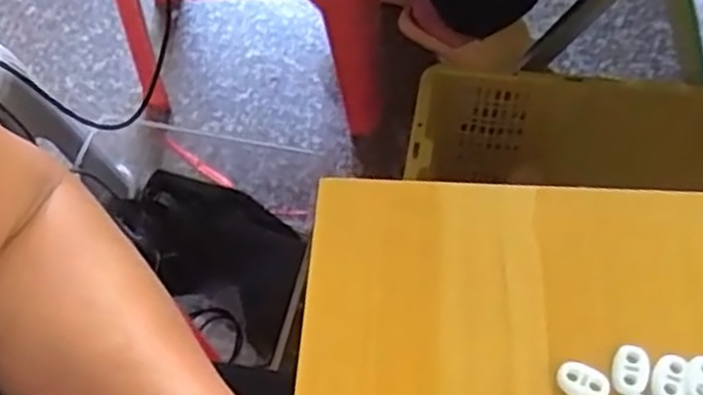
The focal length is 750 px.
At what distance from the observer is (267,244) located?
3.123 ft

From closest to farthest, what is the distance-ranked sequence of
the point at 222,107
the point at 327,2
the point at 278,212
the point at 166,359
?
the point at 166,359
the point at 327,2
the point at 278,212
the point at 222,107

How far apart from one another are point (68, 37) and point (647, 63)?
86.5cm

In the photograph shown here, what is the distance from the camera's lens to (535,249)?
15.08 inches

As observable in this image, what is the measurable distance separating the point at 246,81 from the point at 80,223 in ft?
2.571

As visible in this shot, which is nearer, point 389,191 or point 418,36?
point 389,191

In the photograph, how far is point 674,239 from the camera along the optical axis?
1.222 feet

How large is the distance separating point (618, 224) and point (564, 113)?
1.480ft

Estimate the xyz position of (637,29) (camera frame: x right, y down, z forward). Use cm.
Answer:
(41.6, -24.3, 109.8)

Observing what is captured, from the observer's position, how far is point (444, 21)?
986mm

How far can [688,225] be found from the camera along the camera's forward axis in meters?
0.370

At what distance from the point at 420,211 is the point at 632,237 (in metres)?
0.107

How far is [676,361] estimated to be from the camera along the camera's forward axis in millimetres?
325

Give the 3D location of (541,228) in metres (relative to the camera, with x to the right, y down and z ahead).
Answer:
(0.097, 0.016, 0.382)

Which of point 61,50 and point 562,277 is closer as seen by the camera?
point 562,277

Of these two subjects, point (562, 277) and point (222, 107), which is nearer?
point (562, 277)

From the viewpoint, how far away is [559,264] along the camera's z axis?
0.382 meters

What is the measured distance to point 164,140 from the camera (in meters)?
1.041

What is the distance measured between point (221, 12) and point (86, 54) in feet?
0.694

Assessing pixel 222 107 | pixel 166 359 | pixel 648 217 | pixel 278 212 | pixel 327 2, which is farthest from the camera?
pixel 222 107

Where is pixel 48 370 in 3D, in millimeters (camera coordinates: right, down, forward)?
(-121, 69, 299)

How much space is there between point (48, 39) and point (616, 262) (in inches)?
40.96

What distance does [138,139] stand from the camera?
1.053 m
